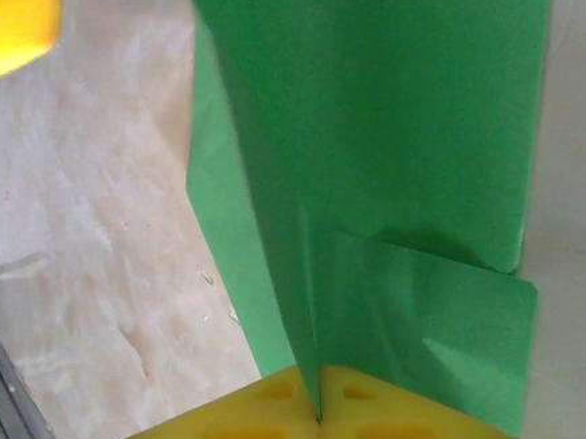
Measure pixel (562, 359) to pixel (195, 263), straight line. Measure in cm. -> About 10.3cm.
i need the depth for pixel (398, 309)
Measure in cm. -> About 9.9cm.
In terms of distance to the camera, which is greater: pixel (467, 90) or pixel (195, 263)? -> Pixel (195, 263).
Depth check: which is nearer the camera, pixel (256, 121) or pixel (480, 261)? -> Pixel (480, 261).
does the camera sit more than 20cm from pixel (562, 359) -> No.
Quick one: depth of pixel (543, 155) (cm)? -> About 7.9cm.
Please determine how far apart pixel (480, 261) and pixel (467, 90) are. Measure in cm. -> About 2.8cm.
